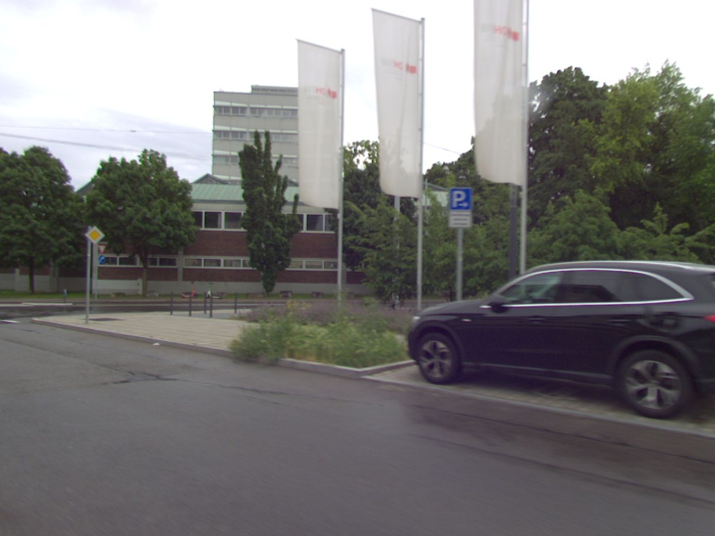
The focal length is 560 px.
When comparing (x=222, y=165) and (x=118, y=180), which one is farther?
(x=222, y=165)

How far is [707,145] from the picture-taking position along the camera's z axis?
42.5 meters

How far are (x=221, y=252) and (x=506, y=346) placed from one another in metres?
45.3

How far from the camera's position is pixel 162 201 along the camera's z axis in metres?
43.1

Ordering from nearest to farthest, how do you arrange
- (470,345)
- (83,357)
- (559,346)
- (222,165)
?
(559,346) < (470,345) < (83,357) < (222,165)

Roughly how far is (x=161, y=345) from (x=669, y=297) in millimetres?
10227

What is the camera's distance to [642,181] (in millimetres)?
43849

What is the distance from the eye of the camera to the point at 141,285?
49.5 metres

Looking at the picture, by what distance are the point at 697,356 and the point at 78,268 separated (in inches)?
2069

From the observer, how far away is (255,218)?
147 feet

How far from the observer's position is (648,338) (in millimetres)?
5956

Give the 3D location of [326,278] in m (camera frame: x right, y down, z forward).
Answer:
(-2.73, 0.94, 50.05)

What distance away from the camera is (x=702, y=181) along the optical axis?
130 ft

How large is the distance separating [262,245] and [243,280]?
280 inches

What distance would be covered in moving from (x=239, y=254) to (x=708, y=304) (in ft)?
153

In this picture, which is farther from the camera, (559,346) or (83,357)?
(83,357)

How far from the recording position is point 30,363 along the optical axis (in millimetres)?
9883

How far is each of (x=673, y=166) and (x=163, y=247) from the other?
41234 millimetres

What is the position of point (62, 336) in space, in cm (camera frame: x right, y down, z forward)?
(-769, 173, 1520)

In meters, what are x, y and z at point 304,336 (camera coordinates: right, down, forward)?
(-0.95, 1.21, 10.20)

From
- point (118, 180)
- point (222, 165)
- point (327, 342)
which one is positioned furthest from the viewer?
point (222, 165)

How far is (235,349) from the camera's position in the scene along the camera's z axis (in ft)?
34.7

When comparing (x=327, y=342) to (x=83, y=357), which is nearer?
(x=327, y=342)
